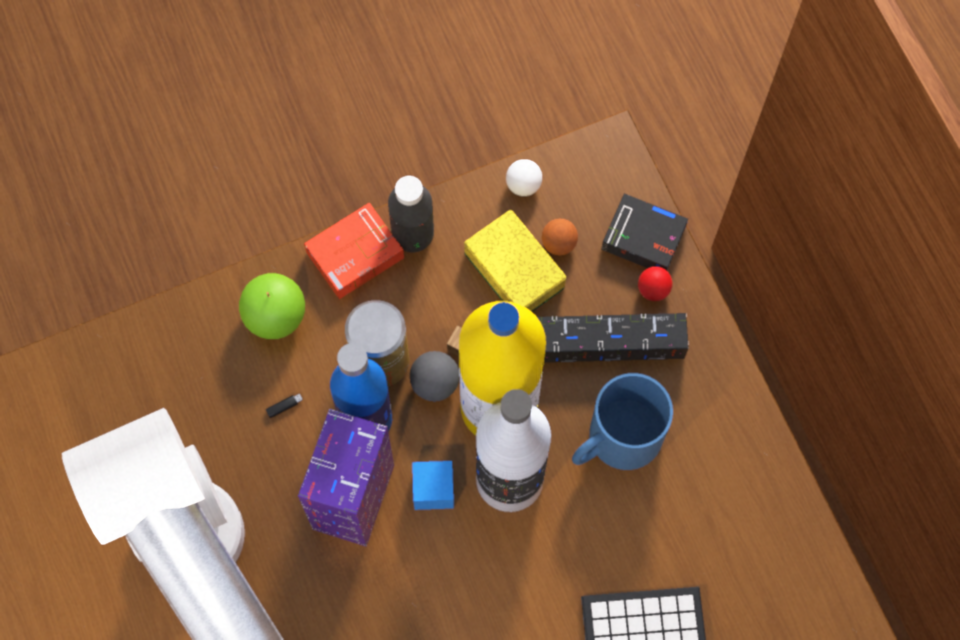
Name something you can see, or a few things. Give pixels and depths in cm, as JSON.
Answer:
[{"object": "ball", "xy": [559, 237], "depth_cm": 193.6}, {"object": "sponge", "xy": [514, 263], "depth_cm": 193.1}]

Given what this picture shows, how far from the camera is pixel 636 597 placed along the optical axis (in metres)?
1.83

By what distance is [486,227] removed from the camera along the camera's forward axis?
194.6cm

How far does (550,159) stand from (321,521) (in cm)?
52.8

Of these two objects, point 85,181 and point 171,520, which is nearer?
point 171,520

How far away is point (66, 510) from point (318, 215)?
3.232 ft

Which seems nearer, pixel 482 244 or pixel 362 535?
pixel 362 535

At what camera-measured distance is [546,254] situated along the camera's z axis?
6.348 ft

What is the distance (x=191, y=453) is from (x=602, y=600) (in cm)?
47.9

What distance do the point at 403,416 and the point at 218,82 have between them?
3.665 feet

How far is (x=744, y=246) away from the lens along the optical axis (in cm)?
256.6

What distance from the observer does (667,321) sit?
6.245ft

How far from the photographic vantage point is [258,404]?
1912 millimetres

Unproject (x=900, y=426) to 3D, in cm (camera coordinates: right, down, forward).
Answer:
(55.9, 14.1, 222.2)

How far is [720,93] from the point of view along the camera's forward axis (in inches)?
111.49

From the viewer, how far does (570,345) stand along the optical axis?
6.213 feet

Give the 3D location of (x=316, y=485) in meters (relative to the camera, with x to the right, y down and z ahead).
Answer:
(-0.167, 0.169, 1.710)

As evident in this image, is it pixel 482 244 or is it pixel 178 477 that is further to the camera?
pixel 482 244
